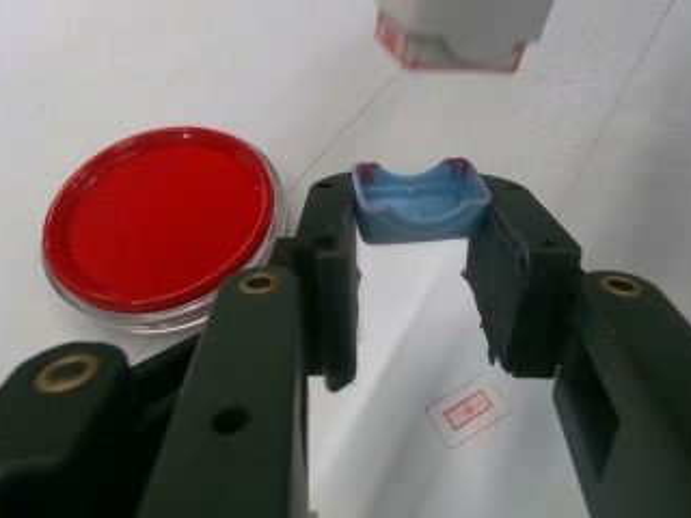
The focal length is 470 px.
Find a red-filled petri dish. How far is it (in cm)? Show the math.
Location: (167, 216)
Edge pixels: (76, 307), (247, 142)
Span in pixels = √((247 − 76)² + (307 − 142)²) = 238 px
True span ≈ 7.8 cm
Depth = focal length × true span ÷ span in pixels = 470 × 7.8 ÷ 238 = 15.4 cm
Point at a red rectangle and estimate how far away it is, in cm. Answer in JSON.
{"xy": [471, 404], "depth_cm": 13.7}
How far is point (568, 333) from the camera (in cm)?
8.2
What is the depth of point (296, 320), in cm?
6.8
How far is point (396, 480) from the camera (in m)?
0.126
